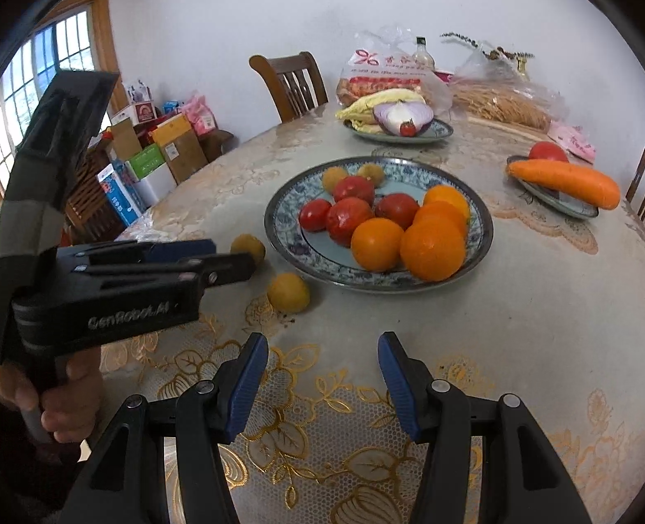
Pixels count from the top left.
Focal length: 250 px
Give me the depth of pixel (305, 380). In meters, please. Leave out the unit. 0.12
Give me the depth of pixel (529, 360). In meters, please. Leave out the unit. 0.10
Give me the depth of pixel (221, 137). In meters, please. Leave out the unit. 1.43
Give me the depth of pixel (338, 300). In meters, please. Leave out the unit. 0.15
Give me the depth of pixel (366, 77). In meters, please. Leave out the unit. 0.47
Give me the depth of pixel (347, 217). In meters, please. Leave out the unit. 0.16
